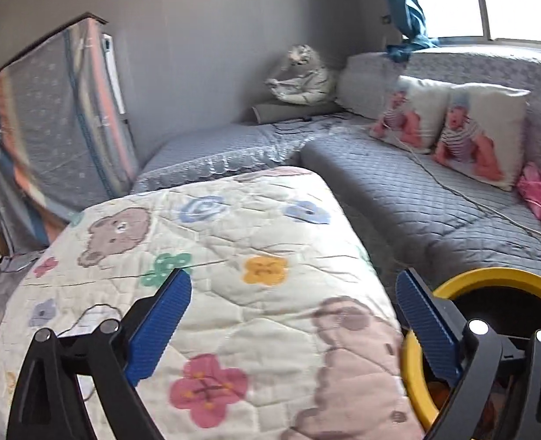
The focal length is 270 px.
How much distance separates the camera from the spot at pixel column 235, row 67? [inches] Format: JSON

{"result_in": 79.1}

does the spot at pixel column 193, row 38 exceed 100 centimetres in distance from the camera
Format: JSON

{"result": true}

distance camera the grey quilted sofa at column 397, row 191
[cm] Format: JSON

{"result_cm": 72.7}

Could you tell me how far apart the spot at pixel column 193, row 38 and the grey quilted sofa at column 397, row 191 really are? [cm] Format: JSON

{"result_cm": 207.6}

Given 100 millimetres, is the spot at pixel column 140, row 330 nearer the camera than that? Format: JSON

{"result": true}

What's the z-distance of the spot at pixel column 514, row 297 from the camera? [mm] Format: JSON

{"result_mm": 253}

